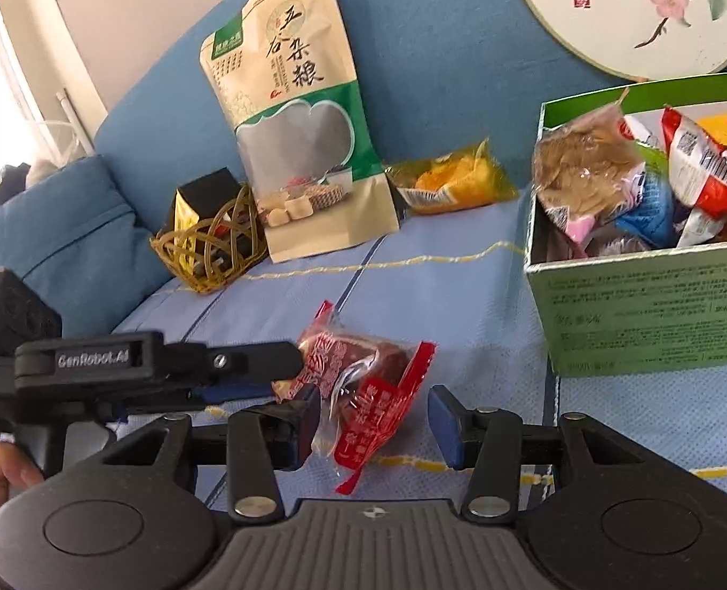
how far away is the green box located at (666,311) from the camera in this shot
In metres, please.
0.119 metres.
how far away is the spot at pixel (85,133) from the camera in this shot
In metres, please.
0.713 metres.
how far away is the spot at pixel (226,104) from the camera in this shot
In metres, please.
0.380 metres.
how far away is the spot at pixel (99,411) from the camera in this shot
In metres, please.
0.159 metres.
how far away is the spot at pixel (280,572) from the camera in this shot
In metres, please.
0.042 metres.
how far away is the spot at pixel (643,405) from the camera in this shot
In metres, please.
0.132 metres.
